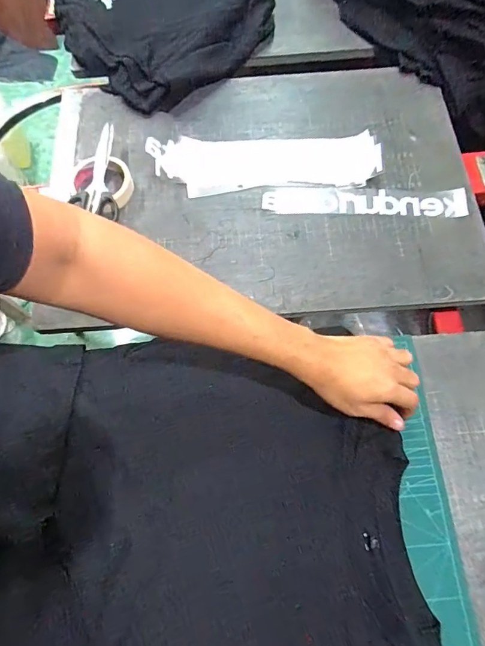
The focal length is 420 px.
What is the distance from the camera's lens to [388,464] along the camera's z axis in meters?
0.479

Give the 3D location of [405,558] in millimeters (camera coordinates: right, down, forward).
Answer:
(175, 253, 452)

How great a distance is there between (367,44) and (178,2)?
0.354 metres

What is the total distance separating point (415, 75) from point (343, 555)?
751mm

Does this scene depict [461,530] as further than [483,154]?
No

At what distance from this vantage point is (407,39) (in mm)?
700

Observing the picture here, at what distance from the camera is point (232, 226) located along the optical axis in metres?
0.621

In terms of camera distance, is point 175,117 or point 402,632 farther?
point 175,117

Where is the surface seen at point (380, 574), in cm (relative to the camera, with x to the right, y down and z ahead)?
(14.6, 26.7, 44.6)

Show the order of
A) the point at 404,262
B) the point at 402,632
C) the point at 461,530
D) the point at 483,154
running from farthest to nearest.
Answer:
1. the point at 483,154
2. the point at 404,262
3. the point at 461,530
4. the point at 402,632

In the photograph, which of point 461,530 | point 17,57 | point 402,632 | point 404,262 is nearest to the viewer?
point 402,632

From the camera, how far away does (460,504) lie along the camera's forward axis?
0.472 meters

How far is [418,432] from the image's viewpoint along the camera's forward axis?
19.58 inches

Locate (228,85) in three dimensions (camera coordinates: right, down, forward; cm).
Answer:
(-2.5, -41.1, 71.6)

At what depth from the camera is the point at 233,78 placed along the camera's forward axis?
720 mm

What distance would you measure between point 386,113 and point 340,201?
19.4 centimetres

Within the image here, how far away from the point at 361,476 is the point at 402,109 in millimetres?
583

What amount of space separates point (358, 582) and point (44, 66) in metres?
2.510

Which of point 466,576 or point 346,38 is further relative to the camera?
point 346,38

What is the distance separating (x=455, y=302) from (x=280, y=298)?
23.8 cm

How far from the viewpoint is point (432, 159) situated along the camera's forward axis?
2.129 feet

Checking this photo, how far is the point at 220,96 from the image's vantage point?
0.705 metres

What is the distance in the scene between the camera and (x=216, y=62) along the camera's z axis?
2.316 feet
